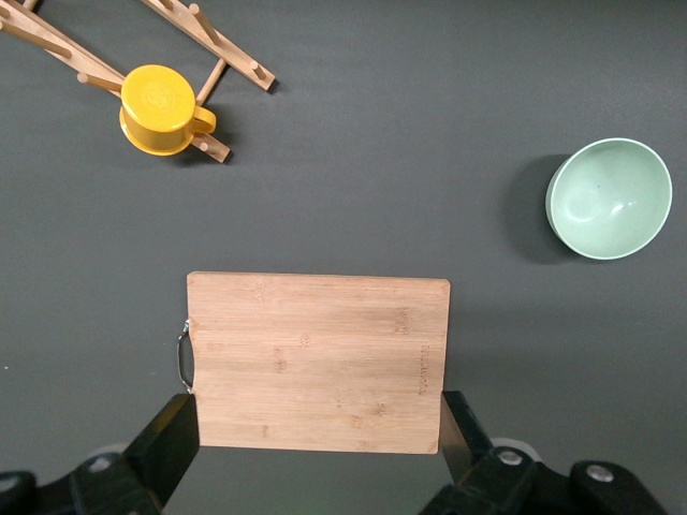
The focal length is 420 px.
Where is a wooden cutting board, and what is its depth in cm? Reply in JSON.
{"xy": [311, 362], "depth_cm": 53.8}
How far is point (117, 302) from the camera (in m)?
0.54
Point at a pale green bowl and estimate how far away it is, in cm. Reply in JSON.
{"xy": [609, 195], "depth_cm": 50.1}
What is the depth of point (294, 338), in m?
0.53
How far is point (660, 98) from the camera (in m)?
0.49
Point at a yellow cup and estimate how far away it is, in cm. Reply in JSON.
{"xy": [161, 117], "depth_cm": 40.0}
